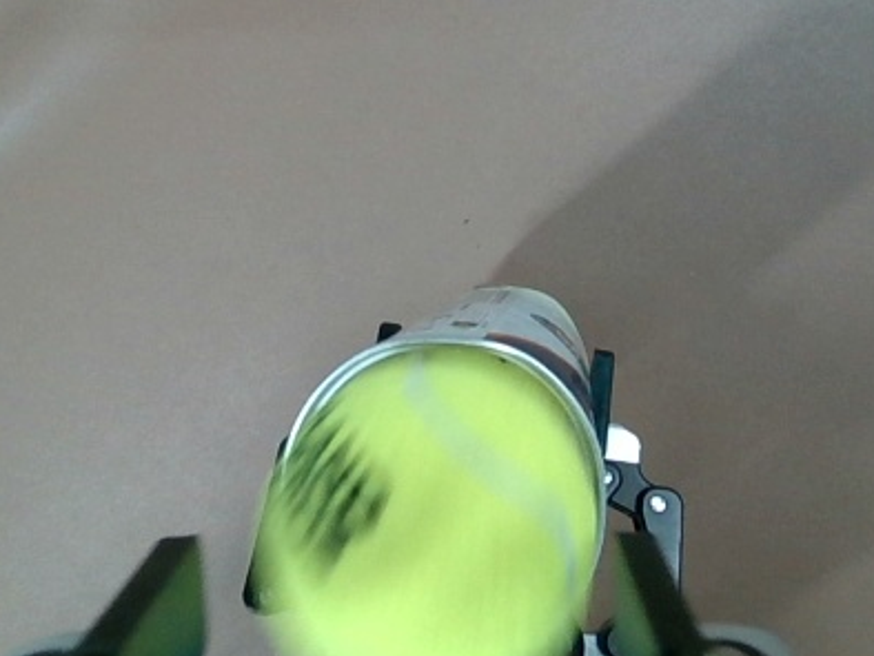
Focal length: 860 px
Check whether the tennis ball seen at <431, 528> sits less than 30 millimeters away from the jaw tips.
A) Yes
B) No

A

